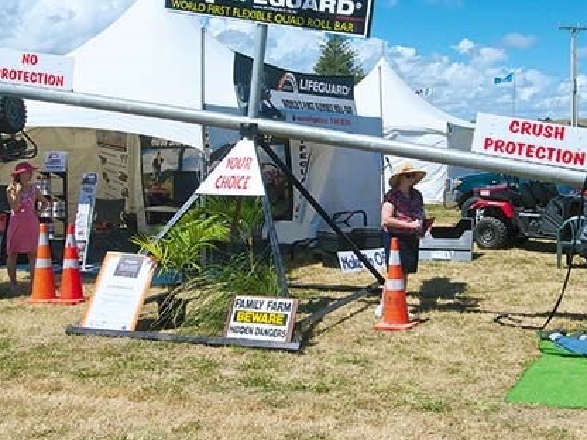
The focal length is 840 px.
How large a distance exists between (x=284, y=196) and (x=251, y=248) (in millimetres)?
4838

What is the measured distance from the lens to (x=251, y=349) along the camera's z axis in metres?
7.09

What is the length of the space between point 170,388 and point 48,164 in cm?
775

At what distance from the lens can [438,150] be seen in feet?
22.8

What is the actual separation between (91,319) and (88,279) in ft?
10.6

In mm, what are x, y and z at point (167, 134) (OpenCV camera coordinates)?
(-1713, -1180, 11776)

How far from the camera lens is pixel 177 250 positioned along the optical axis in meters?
7.83

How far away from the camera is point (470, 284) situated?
10436 mm

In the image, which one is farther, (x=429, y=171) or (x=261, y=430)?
(x=429, y=171)

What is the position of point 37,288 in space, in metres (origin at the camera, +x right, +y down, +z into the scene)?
(-2.68, 0.70, 9.38)

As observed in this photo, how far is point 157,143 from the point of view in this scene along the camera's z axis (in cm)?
1539

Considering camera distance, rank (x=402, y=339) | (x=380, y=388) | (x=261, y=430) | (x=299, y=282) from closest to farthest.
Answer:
1. (x=261, y=430)
2. (x=380, y=388)
3. (x=402, y=339)
4. (x=299, y=282)

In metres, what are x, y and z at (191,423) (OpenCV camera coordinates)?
(-0.60, 1.21, 5.26)

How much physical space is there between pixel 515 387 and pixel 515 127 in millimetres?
2036

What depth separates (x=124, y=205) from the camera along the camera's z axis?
15.4 meters

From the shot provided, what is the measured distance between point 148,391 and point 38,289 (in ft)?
12.3

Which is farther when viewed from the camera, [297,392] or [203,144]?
[203,144]

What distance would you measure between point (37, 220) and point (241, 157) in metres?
3.32

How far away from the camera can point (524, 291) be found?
992cm

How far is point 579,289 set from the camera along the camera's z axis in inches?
391

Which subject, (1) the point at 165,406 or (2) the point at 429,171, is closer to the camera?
(1) the point at 165,406

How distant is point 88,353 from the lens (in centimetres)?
716

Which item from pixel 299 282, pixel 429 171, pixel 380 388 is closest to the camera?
pixel 380 388
